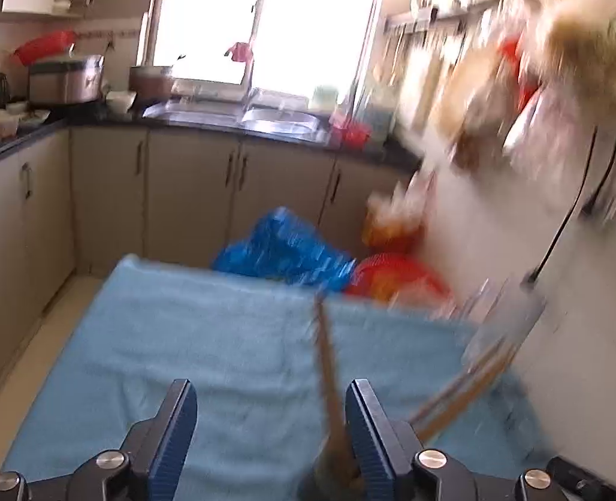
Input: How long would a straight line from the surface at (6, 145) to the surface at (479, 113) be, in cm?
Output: The distance of the surface at (6, 145) from the surface at (479, 113) is about 136.7 cm.
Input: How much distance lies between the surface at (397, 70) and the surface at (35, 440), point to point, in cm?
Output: As the crow flies, the surface at (397, 70) to the surface at (35, 440) is 184.6 cm.
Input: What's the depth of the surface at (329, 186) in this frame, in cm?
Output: In camera coordinates, the surface at (329, 186) has a depth of 145.1 cm.
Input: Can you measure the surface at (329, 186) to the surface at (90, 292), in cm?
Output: distance from the surface at (329, 186) to the surface at (90, 292) is roughly 115.5 cm
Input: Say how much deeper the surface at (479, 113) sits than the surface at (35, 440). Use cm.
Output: How much farther the surface at (479, 113) is than the surface at (35, 440) from the camera: 59.7 cm.
